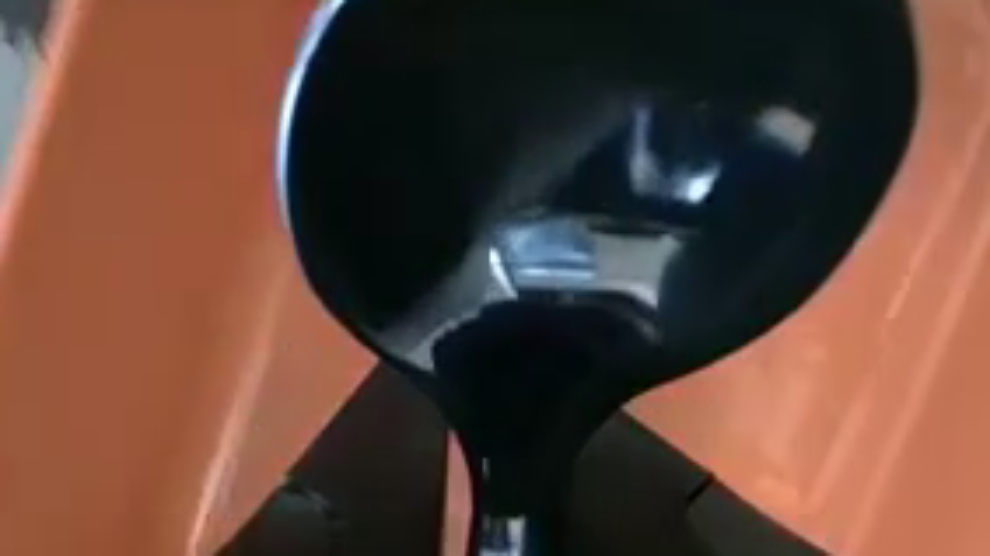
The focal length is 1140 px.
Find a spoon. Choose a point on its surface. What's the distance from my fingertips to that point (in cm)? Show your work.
Where the fingertips would meet: pixel (462, 400), depth ≈ 11.0 cm
Spoon: pixel (603, 106), depth ≈ 7.6 cm
Ahead = object depth − fingertip depth = 7.6 − 11.0 = -3.4 cm
Right of the fingertips ≈ 0.6 cm
Down from the fingertips ≈ -2.5 cm
Total distance = √(ahead² + right² + down²) = √((-3.4)² + 0.6² + (-2.5)²) = 4.3 cm
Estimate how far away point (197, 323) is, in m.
0.19
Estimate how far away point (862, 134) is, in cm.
7.5
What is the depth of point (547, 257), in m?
0.08
